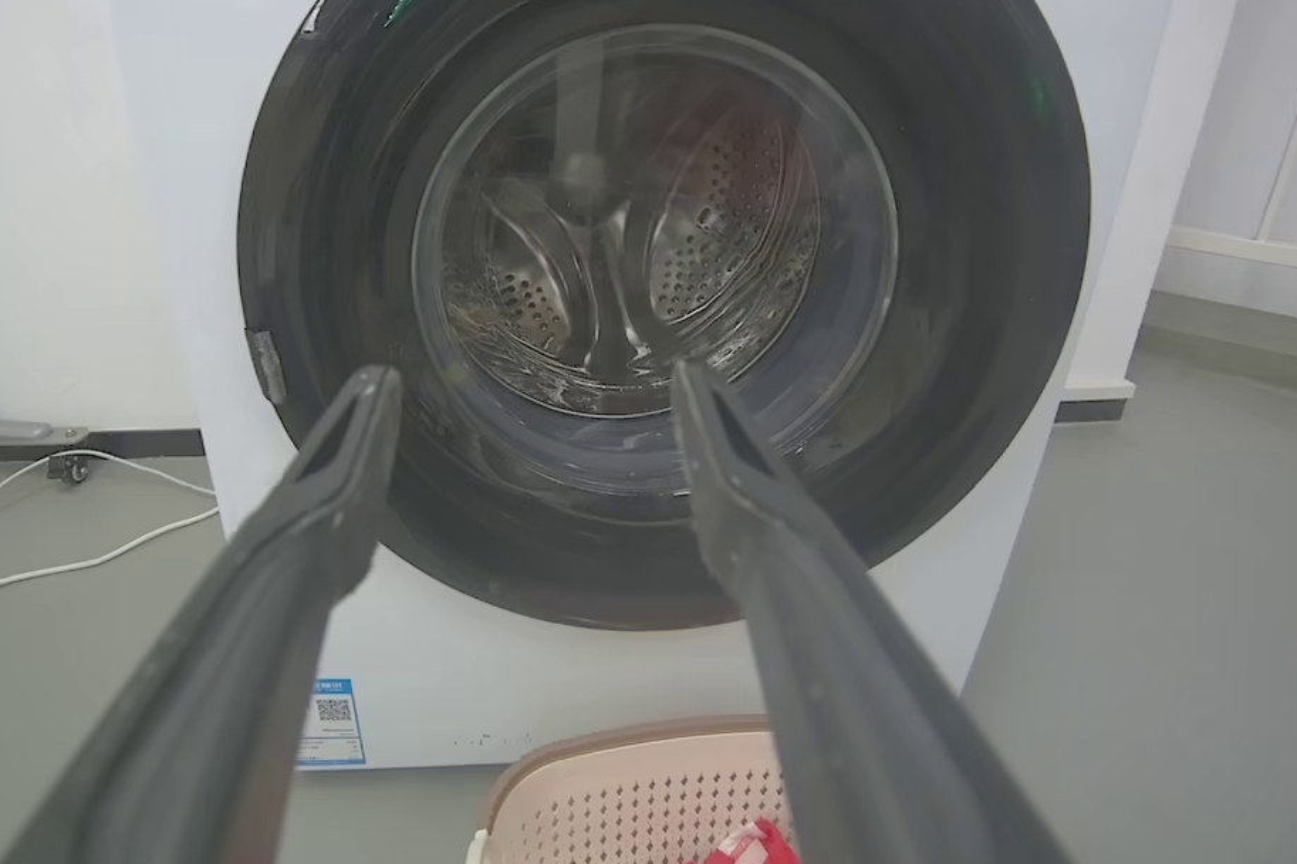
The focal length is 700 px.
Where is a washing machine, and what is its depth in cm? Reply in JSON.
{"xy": [608, 114], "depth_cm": 43.0}
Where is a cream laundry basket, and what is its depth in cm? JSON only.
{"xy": [621, 799], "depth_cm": 52.8}
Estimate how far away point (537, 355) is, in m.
0.518
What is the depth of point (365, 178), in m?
0.398
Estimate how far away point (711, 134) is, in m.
0.447
